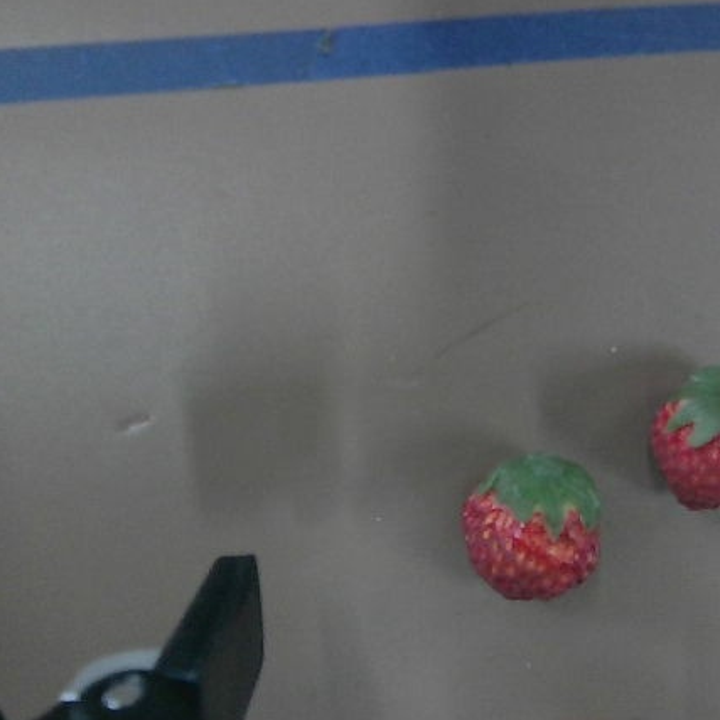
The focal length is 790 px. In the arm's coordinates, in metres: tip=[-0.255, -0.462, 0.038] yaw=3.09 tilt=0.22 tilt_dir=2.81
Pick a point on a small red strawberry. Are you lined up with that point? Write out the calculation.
Small red strawberry: at (531, 513)
Where the gripper would land: (473, 533)
Gap right in the picture ~ 0.012 m
Gap up in the picture ~ 0.006 m
Picture right, in the arm's axes = (cos(yaw), sin(yaw)) = (cos(3.09), sin(3.09)) = (-0.999, 0.052)
Picture up, in the arm's axes = (-sin(yaw), cos(yaw)) = (-0.052, -0.999)
Move = gap right * picture right + gap up * picture up = 0.012 * (-0.999, 0.052) + 0.006 * (-0.052, -0.999) = (-0.012, -0.005) m
New position = tip + move = (-0.255, -0.462) + (-0.012, -0.005) = (-0.267, -0.467) m
Length of the move = sqrt((-0.012)**2 + (-0.005)**2) = 0.013 m
Lined up (within 0.02 m)? 0.013 < 0.02, so yes
